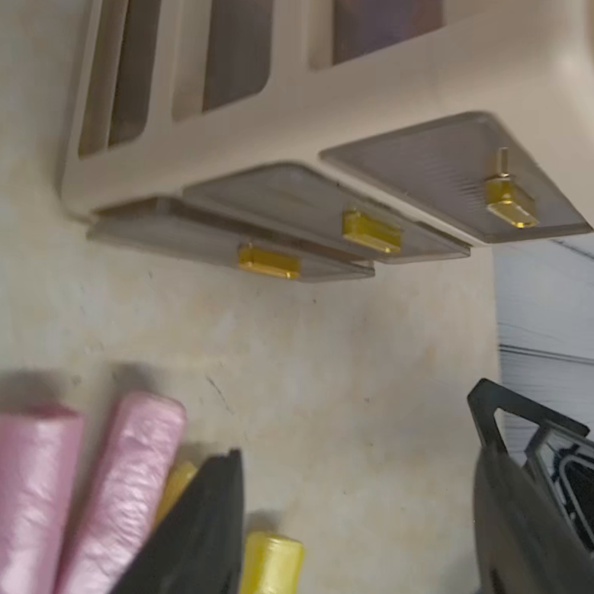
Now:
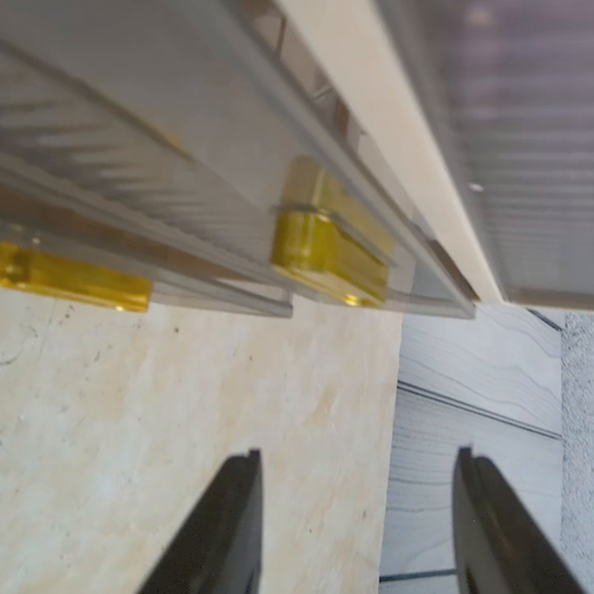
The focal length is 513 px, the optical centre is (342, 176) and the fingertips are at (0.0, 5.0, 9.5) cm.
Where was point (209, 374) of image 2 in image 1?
[339, 329]
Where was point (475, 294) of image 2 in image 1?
[466, 243]
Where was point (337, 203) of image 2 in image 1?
[364, 209]
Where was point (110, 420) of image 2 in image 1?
[287, 350]
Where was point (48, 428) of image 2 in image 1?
[259, 351]
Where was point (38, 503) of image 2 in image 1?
[261, 390]
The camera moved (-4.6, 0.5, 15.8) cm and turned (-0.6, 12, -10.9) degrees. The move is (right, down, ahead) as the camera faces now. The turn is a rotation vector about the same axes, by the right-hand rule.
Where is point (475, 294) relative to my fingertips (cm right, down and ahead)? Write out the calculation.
Same point in image 1: (466, 243)
Lens distortion: small
Corrected for the turn = (466, 243) rotated by (0.6, -12, 10.9) degrees = (343, 248)
Disparity in x = 343 − 475 = -132 px
Pixels from centre = 343 − 342 = 1 px
Depth = (focal length × move right − pixels from centre × move ahead) / disparity = (513 × (-4.6) − 1 × 15.8) / (-132) = (-2359.8 − 15.8) / (-132) = -2375.6 / (-132) = 18.0 cm
Right of the camera ≈ 4.7 cm
Down from the camera ≈ 3.9 cm
From the fingertips = (right, down, depth) − fingertips = (4.7, 3.9, 18.0) − (0.0, 5.0, 9.5) = (4.7, -1.1, 8.5) cm
Between the fingers? no
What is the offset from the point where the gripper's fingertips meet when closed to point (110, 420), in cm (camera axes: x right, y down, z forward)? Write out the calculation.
Same point in image 1: (287, 350)
Lens distortion: small
Corrected for the turn = (287, 350) rotated by (0.6, -12, 10.9) degrees = (141, 328)
Disparity in y = 328 − 420 = -92 px
Pixels from centre = 328 − 176 = 152 px
Depth = (focal length × move down − pixels from centre × move ahead) / disparity = (513 × 0.5 − 152 × 15.8) / (-92) = (256.5 − 2401.6) / (-92) = -2145.1 / (-92) = 23.3 cm
Right of the camera ≈ -10.6 cm
Down from the camera ≈ 10.4 cm
From the fingertips = (right, down, depth) − fingertips = (-10.6, 10.4, 23.3) − (0.0, 5.0, 9.5) = (-10.6, 5.4, 13.8) cm
Between the fingers? no
